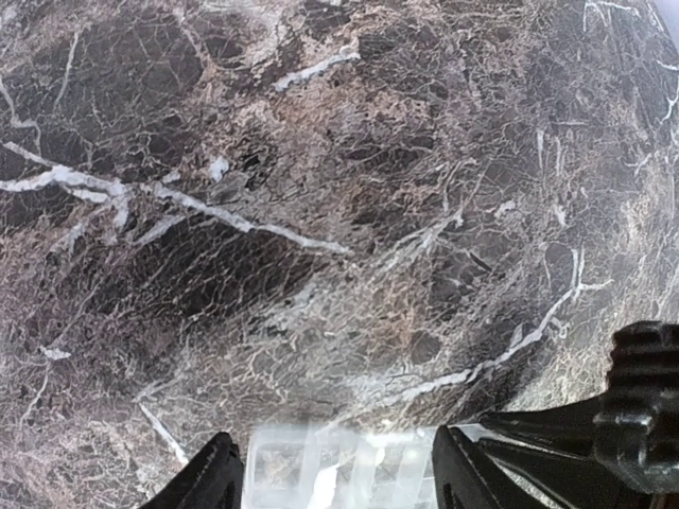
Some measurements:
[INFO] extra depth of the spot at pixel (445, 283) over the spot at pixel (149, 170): 36 millimetres.
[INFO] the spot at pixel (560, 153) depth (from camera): 182 millimetres.
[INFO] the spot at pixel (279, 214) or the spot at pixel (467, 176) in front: The spot at pixel (279, 214).
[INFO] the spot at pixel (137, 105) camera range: 121 millimetres.
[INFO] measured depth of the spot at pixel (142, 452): 126 millimetres.
